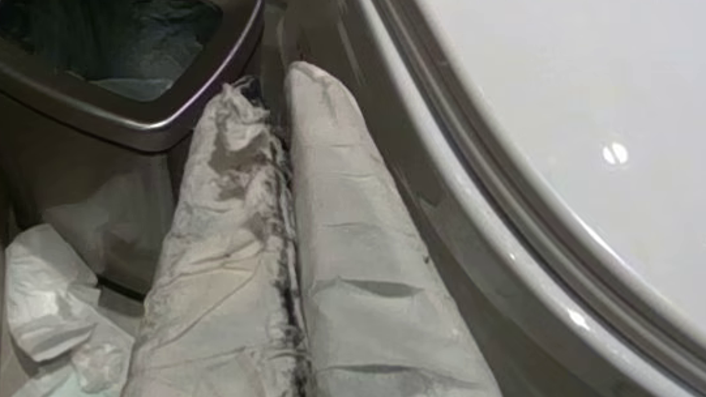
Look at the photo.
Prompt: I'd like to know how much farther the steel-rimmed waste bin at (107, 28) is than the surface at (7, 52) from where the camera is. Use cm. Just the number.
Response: 13.7

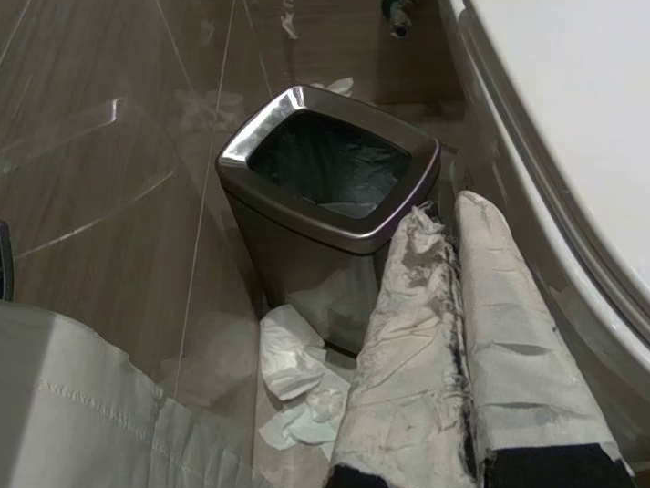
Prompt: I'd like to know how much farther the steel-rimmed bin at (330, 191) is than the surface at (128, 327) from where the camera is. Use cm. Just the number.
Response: 32.6

